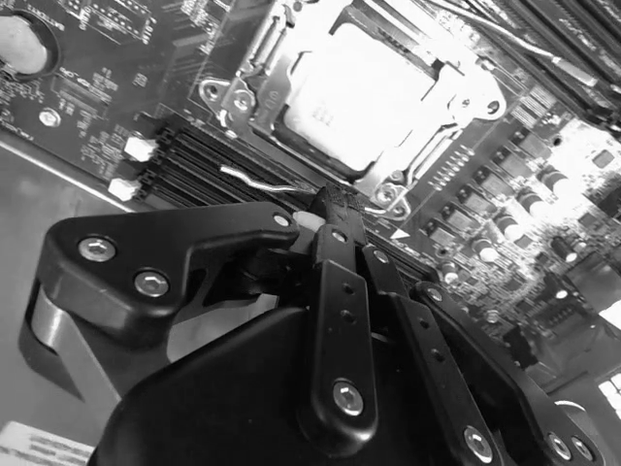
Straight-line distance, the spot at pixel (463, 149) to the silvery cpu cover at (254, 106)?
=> 86 millimetres
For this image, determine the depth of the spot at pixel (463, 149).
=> 158 millimetres
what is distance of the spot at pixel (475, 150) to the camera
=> 158 millimetres
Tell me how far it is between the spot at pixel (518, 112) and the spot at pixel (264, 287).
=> 120 millimetres
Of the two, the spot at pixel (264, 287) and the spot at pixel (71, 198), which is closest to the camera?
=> The spot at pixel (264, 287)
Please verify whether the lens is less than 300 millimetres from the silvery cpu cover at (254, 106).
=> Yes
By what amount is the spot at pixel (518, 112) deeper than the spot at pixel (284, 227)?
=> 40 millimetres
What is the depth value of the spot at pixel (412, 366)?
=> 80 millimetres
